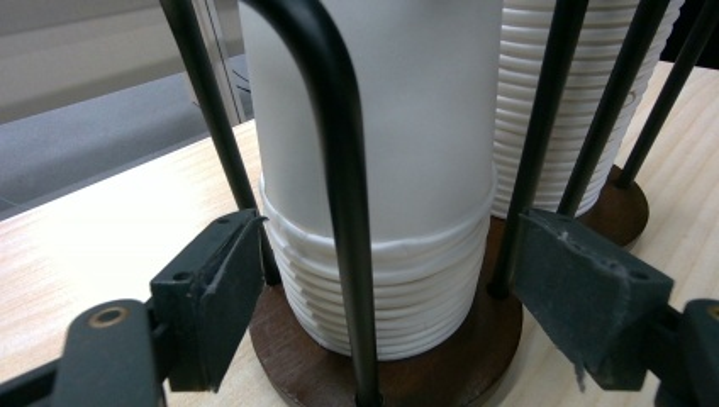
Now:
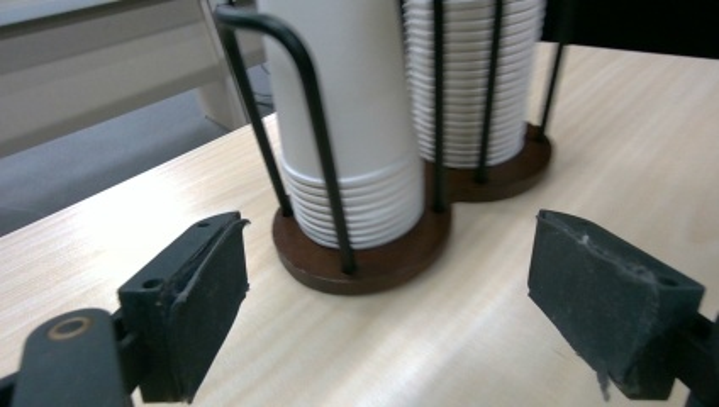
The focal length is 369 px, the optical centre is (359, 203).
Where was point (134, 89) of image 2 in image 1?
[115, 68]
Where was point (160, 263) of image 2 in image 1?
on the gripper
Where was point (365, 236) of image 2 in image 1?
[396, 345]
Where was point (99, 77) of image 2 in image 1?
[75, 53]
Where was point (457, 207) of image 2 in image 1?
hidden
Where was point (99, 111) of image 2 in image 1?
[74, 90]
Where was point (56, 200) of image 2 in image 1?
[24, 184]
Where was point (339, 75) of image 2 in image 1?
[390, 94]
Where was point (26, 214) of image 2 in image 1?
out of view
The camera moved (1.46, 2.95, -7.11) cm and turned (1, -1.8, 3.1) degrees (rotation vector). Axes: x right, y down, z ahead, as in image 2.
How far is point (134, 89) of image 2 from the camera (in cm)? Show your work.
Same point in image 1: (115, 68)
Lens distortion: small
With the camera's turn undone = (115, 68) rotated by (-1, 1.8, -3.1) degrees = (126, 91)
Parallax in x = 126 - 134 = -8 px, too small to triangulate
Depth ≈ 128.9 cm
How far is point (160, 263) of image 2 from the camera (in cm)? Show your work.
Same point in image 1: it moves with the camera, so can't triangulate
Depth ≈ 7.0 cm
